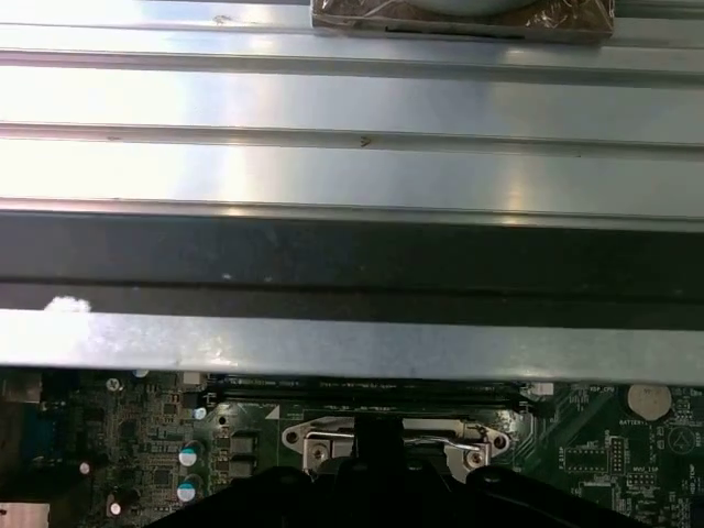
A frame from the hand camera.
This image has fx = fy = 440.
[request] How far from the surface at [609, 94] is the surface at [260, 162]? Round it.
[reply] ~8 inches
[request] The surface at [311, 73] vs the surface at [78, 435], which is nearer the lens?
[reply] the surface at [78, 435]
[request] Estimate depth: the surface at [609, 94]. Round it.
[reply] ~9 inches
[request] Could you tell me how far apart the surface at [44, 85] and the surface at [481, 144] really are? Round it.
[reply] ~9 inches
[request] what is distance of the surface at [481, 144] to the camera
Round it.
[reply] ~9 inches
